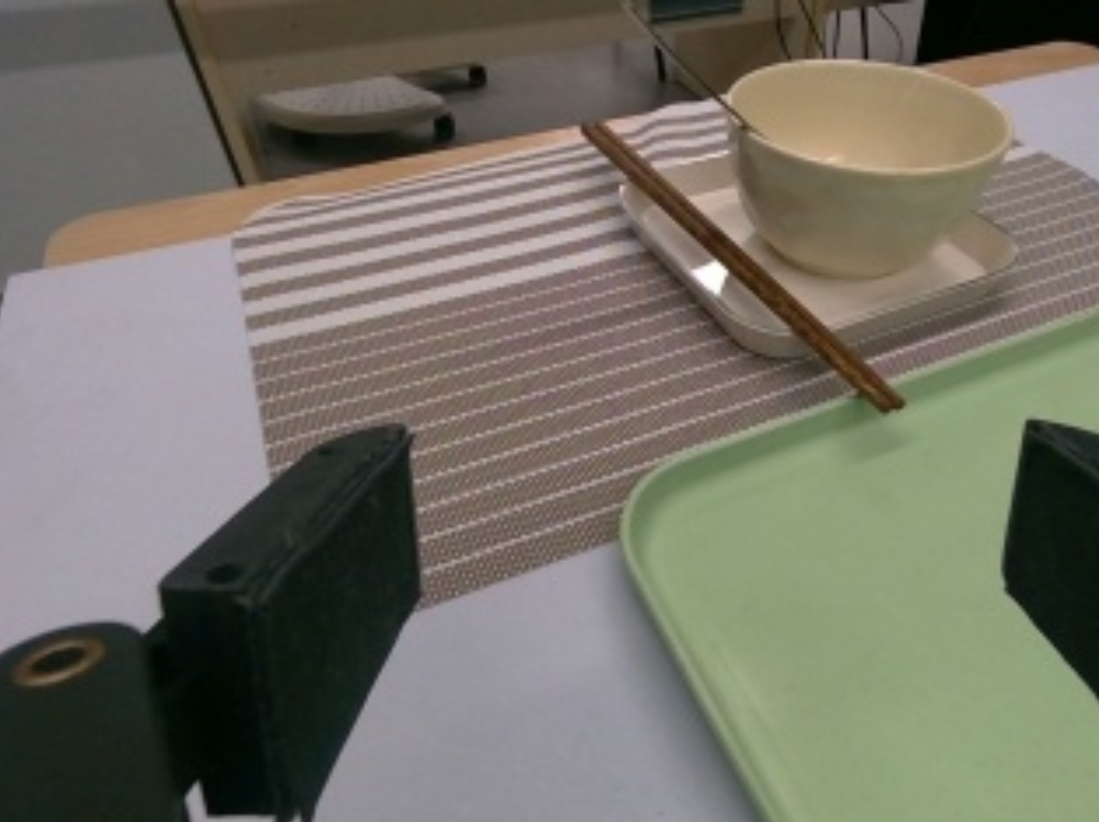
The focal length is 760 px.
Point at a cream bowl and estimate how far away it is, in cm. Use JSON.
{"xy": [817, 162], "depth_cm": 28.8}
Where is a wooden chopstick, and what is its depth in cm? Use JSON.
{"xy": [645, 180], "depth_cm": 36.8}
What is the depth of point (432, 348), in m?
0.314
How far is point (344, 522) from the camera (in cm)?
7.7
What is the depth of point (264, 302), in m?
0.336
